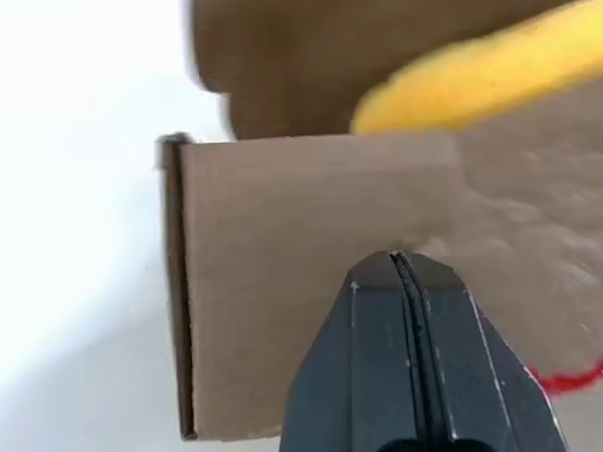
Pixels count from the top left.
1. how far is it the spot at column 602, row 197 to the spot at column 348, row 181
[A] 2.4 cm
[B] 5.1 cm
[B] 5.1 cm
2. How far is the spot at column 216, row 356 from where the picture was taken?
[A] 10.4 cm
[B] 22.2 cm
[C] 15.2 cm
[A] 10.4 cm
3. The spot at column 439, row 168 is how far from the spot at column 216, row 356?
[A] 13.2 cm
[B] 5.7 cm
[C] 8.6 cm
[D] 3.7 cm
[B] 5.7 cm
4. Let me know the depth of the spot at column 424, row 177.
[A] 5.3 cm
[B] 11.0 cm
[C] 3.7 cm
[D] 7.7 cm
[B] 11.0 cm
5. What's the camera's distance to the spot at column 348, row 181?
[A] 6.4 cm
[B] 32.9 cm
[C] 19.1 cm
[D] 11.1 cm
[D] 11.1 cm
6. From this vantage point, how far off is the spot at column 602, row 197?
[A] 5.1 cm
[B] 10.7 cm
[B] 10.7 cm
7. What depth does the camera see the spot at column 548, row 260 at?
[A] 18.3 cm
[B] 58.3 cm
[C] 10.2 cm
[D] 32.6 cm
[C] 10.2 cm
